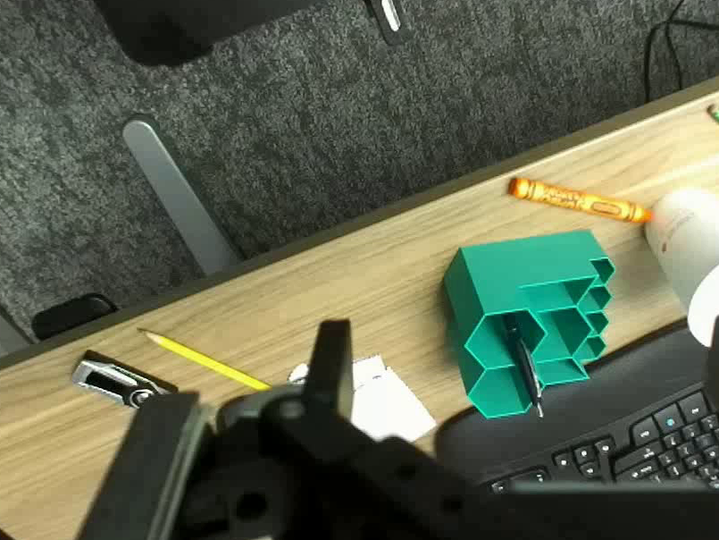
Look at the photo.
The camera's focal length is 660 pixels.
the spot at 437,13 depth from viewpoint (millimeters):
1173
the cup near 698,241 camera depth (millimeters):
449
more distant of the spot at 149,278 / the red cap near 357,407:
Red cap not visible
